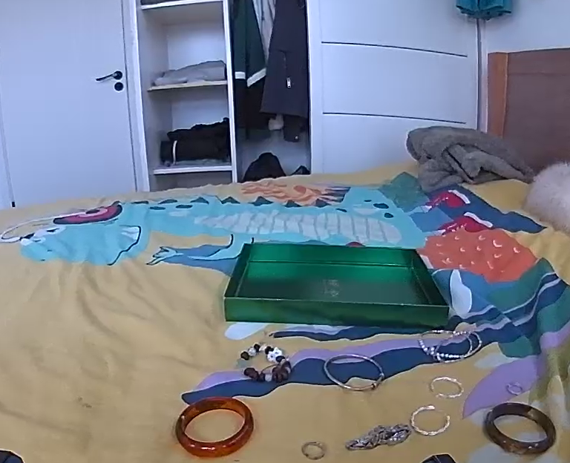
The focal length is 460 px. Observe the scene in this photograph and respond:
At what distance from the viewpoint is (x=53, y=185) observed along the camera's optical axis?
2.481 m

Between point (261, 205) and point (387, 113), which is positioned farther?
point (387, 113)

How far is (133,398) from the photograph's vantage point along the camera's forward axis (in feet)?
1.435

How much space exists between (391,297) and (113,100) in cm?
217.2

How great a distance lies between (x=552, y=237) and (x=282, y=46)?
1.441 meters

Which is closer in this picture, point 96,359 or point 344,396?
point 344,396

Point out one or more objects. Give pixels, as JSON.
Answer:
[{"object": "glossy rectangular green tray", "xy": [330, 290]}, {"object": "amber bangle", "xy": [215, 429]}]

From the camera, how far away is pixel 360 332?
1.890 ft

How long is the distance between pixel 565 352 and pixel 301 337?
1.120 ft

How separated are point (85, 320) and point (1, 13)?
255.6 cm

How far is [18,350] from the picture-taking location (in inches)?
19.99

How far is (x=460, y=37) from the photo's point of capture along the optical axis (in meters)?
1.766

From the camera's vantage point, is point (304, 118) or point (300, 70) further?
point (304, 118)

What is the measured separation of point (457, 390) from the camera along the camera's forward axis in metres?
0.455

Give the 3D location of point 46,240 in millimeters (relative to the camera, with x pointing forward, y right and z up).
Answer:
(946, -540, -3)

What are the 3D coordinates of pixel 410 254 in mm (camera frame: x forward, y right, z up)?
(780, 219, -35)

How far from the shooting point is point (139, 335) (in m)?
0.558

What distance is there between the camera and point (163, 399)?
0.440 m
